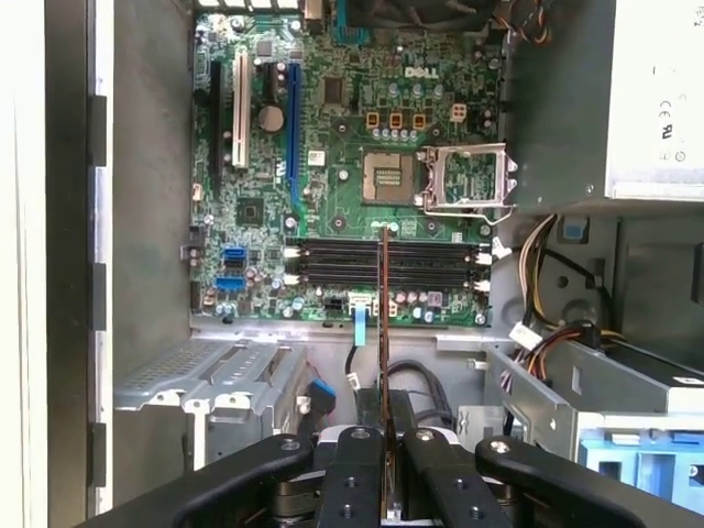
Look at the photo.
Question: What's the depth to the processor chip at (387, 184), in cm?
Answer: 34.9

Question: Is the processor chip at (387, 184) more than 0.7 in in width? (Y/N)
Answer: Y

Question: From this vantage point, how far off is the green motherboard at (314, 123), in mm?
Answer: 348

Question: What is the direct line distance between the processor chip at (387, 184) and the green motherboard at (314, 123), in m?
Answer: 0.076

